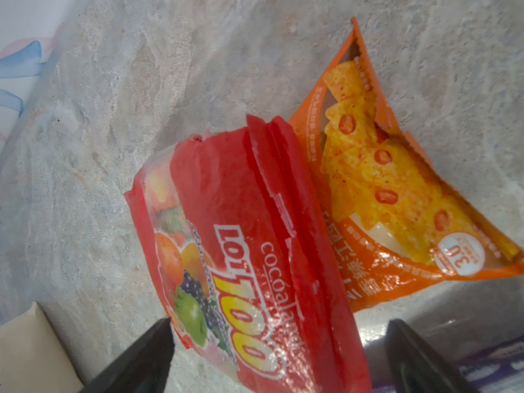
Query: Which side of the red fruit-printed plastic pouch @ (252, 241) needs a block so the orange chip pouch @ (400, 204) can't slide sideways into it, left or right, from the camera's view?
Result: Right.
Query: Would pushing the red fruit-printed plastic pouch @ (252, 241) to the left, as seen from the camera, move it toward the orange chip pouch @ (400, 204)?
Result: No.
